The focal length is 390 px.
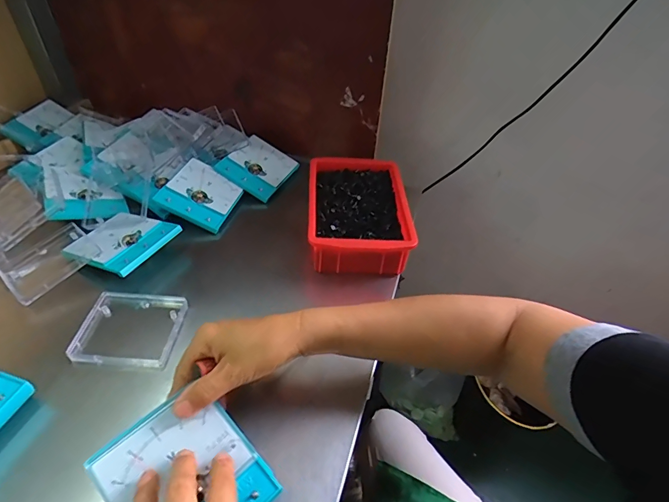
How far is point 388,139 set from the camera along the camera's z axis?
805mm

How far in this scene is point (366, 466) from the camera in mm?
653

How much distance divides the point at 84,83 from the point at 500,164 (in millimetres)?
783

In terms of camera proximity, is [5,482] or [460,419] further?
[460,419]

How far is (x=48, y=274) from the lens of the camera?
1.588 ft

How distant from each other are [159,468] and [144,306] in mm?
204

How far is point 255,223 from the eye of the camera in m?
0.593

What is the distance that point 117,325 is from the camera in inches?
17.26

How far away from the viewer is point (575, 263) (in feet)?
2.979

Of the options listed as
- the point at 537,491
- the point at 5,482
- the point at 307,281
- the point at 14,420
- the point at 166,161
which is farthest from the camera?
the point at 537,491

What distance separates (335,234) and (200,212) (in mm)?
195

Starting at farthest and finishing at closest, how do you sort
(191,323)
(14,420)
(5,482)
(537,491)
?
(537,491), (191,323), (14,420), (5,482)

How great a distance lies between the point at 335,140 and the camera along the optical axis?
66.9cm

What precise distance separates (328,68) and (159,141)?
0.286 meters

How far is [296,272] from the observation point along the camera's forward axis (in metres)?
0.527

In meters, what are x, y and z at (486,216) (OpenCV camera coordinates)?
(0.337, -0.077, 0.873)

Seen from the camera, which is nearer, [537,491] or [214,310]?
[214,310]

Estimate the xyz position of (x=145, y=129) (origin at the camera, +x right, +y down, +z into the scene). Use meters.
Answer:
(-0.306, -0.195, 0.636)

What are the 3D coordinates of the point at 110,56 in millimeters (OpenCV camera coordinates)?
(-387, -335, 680)

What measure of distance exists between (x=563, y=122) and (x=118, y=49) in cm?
72.0

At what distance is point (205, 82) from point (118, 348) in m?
0.466

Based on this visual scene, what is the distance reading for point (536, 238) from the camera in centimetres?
88.4
